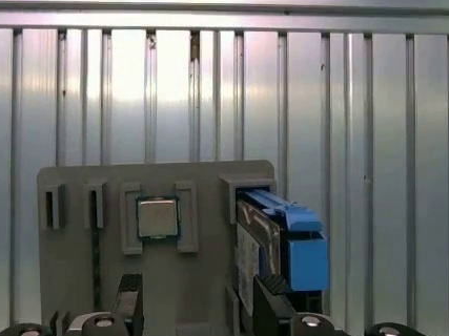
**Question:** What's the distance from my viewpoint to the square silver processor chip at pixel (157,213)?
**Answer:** Around 13.8 in

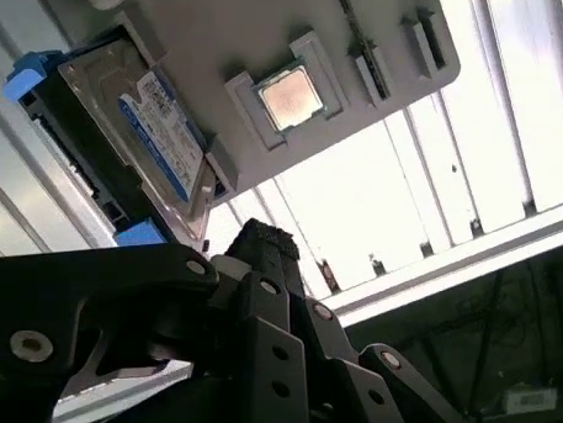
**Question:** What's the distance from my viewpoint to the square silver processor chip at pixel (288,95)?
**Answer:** Around 12.4 in

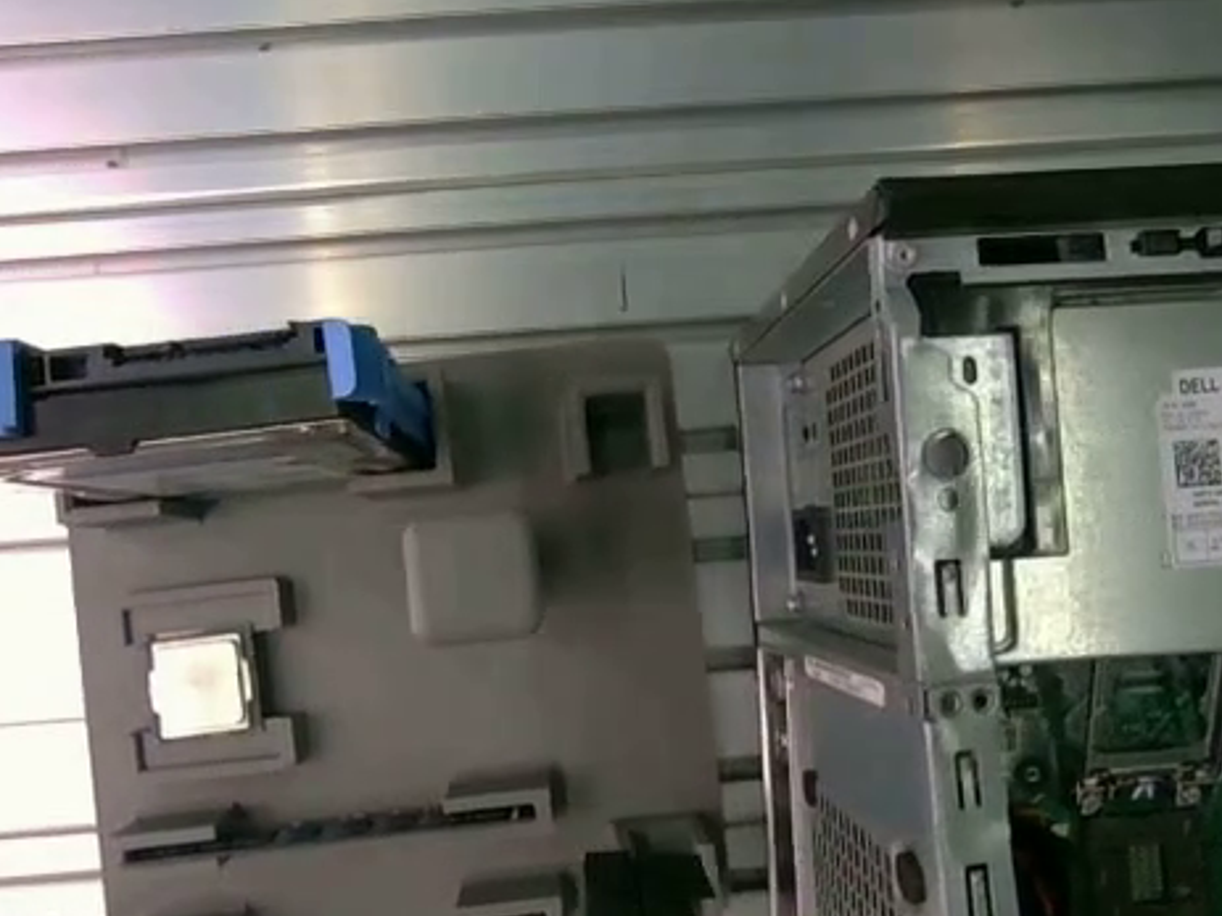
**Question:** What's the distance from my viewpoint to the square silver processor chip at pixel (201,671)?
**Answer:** Around 13.9 in

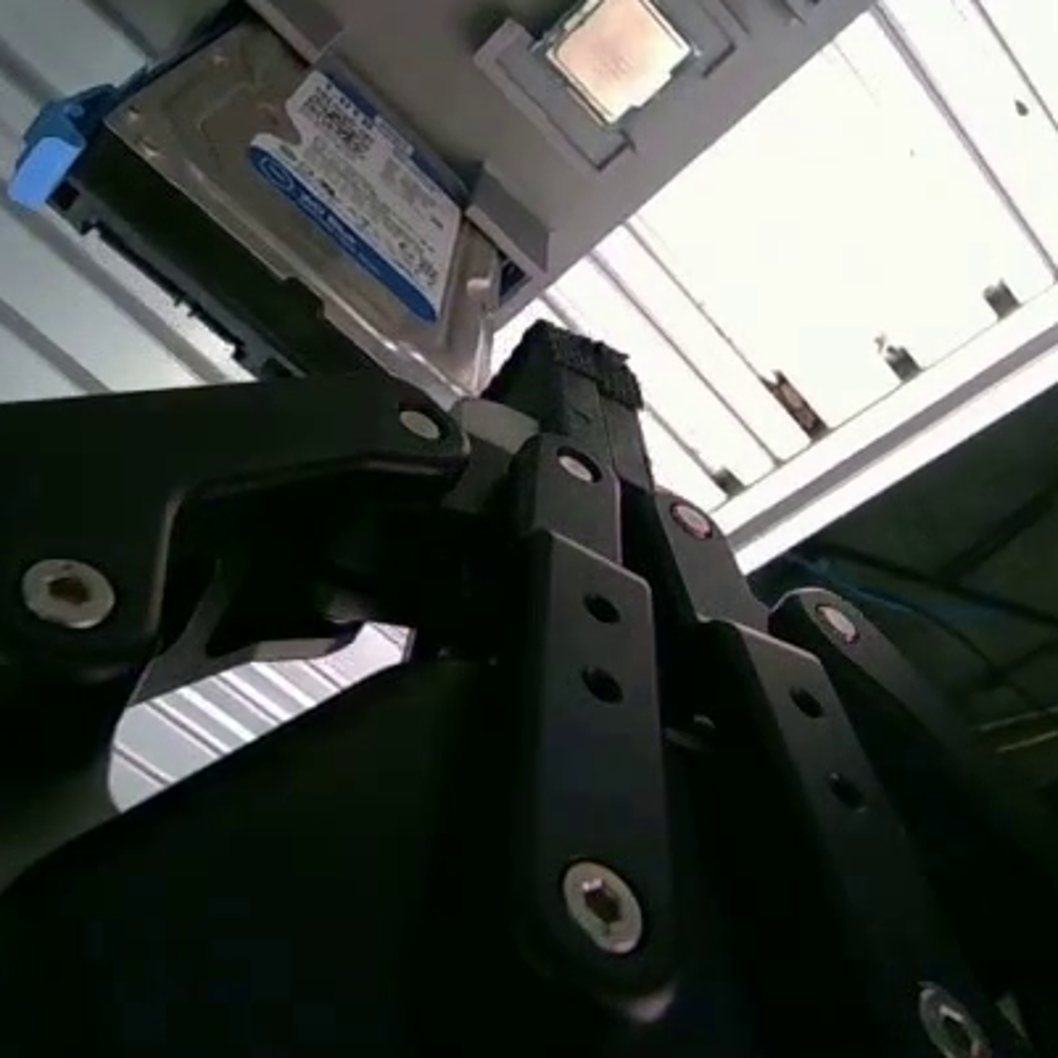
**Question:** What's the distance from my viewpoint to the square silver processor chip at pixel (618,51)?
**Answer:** Around 12.3 in

